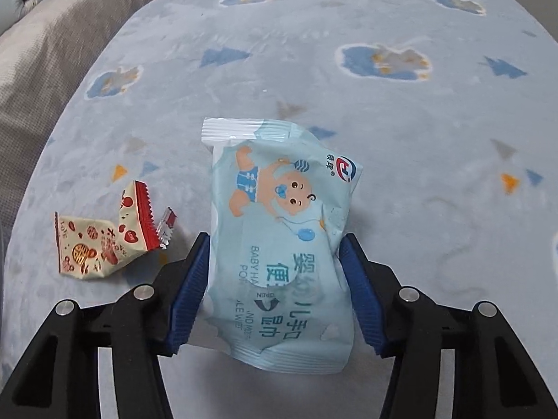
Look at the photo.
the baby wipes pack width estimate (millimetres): 51
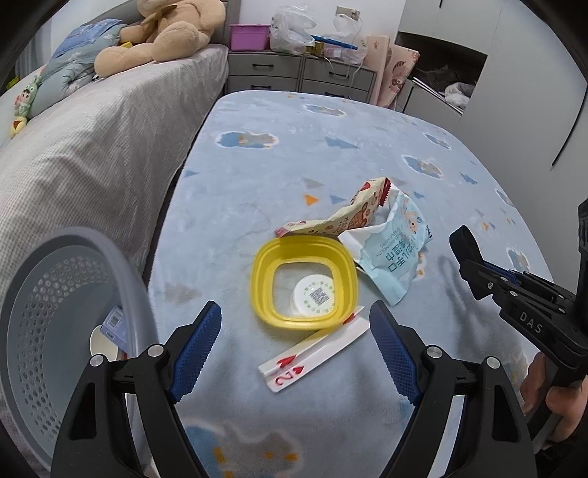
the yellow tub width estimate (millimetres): 74
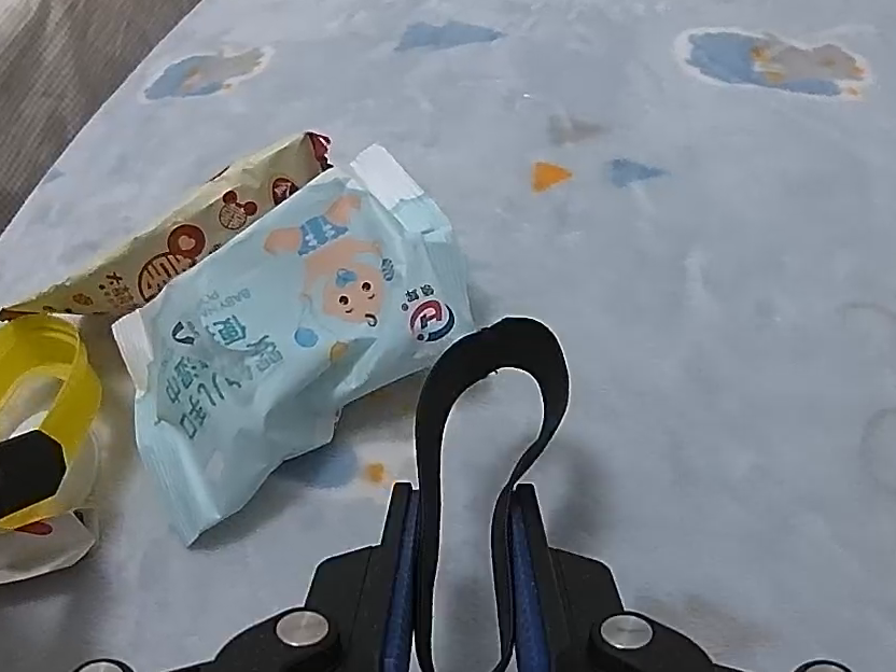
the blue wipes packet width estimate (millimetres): 54
